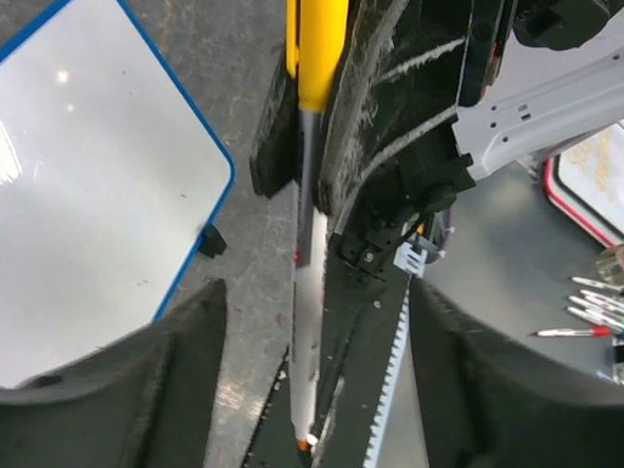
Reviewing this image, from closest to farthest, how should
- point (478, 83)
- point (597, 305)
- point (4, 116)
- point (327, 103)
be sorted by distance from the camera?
point (327, 103)
point (478, 83)
point (4, 116)
point (597, 305)

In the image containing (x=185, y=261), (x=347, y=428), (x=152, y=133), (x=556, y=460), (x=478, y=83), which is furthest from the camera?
(x=347, y=428)

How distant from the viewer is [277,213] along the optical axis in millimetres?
521

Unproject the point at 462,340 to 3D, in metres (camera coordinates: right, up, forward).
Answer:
(0.031, -0.022, 0.096)

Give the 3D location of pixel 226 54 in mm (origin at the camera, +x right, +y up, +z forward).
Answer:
(-102, 215, 567)

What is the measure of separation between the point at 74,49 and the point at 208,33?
0.27m

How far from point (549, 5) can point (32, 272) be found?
13.10 inches

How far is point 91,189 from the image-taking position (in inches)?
13.41

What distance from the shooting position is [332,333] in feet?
1.64

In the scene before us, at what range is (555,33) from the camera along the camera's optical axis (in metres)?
0.24

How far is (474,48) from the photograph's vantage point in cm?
15.3

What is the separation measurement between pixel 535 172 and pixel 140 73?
681 mm

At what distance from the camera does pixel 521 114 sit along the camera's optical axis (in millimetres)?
438

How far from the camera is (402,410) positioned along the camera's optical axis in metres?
0.51

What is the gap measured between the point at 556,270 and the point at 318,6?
0.74 meters

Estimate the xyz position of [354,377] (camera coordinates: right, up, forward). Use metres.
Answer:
(0.044, -0.148, 0.493)

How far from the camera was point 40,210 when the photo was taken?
1.013 feet

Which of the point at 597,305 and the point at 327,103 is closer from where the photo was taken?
the point at 327,103

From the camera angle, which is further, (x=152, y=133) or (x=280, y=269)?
(x=280, y=269)

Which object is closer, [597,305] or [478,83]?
[478,83]

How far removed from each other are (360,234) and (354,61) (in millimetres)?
444

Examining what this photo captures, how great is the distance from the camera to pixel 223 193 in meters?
0.46

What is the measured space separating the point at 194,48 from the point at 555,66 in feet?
1.70
